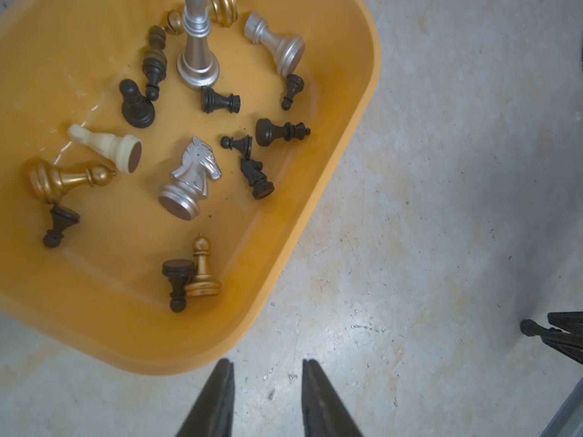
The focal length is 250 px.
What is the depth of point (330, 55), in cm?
19.2
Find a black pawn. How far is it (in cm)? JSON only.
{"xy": [138, 111], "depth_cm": 17.0}
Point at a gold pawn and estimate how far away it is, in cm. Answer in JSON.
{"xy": [51, 182], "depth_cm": 14.9}
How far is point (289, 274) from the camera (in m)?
0.204
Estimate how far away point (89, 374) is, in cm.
16.2
